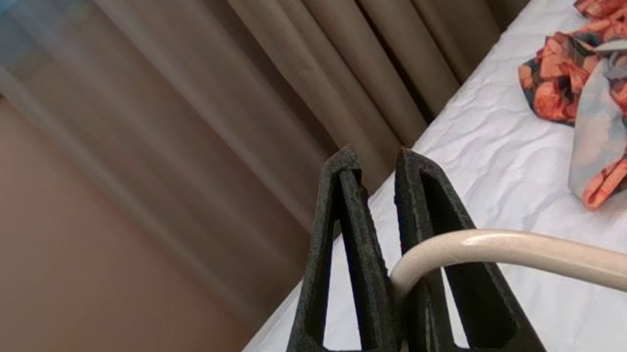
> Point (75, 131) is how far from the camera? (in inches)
Its depth is about 54.6 in.
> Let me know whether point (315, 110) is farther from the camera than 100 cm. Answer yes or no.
Yes
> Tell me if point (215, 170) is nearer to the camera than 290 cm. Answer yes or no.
Yes
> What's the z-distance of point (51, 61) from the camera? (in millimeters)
1340 mm or so.
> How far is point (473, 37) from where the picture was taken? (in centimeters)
That's 178.6 cm.
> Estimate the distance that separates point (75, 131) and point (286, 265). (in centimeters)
Around 72.5 cm.
